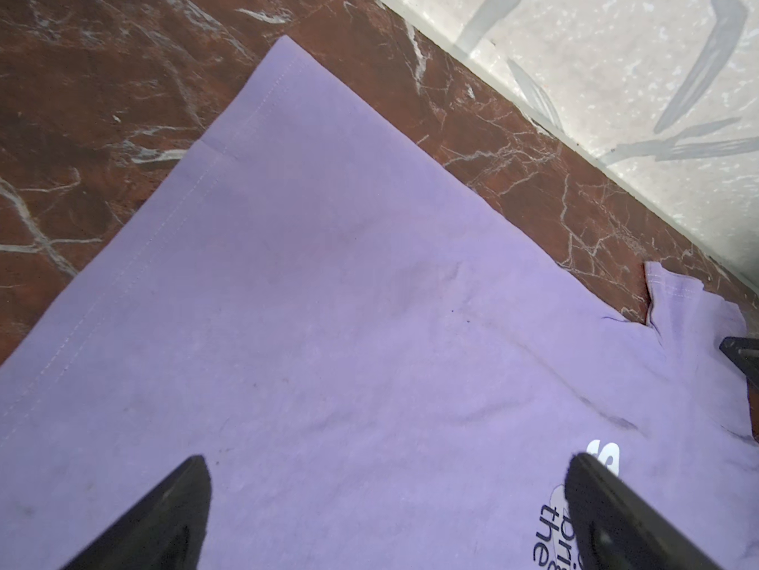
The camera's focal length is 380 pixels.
[request] Does the lavender cloth t-shirt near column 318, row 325 lie left or right of the jaws?
[reply] left
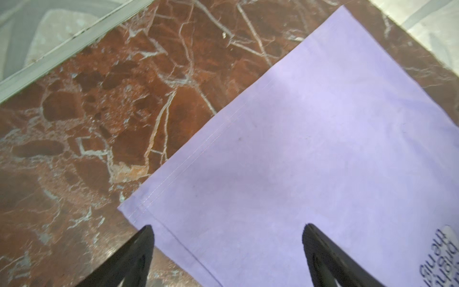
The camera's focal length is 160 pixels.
[request] Does the lavender cloth t-shirt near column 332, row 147 lie left or right of the jaws?
[reply] right
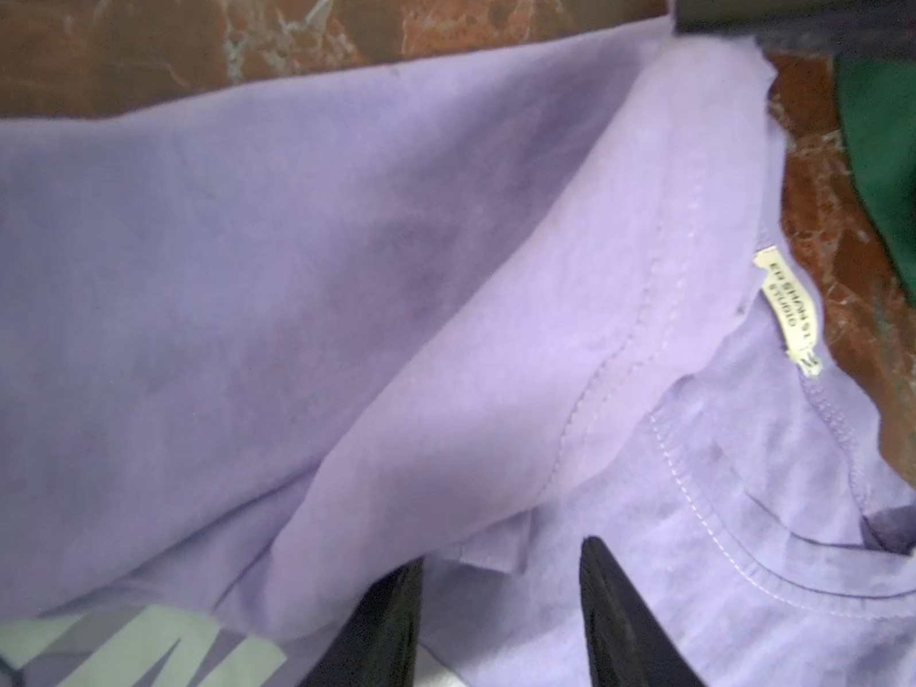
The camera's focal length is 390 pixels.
[request] Does the label lie left or right of the jaws?
[reply] right
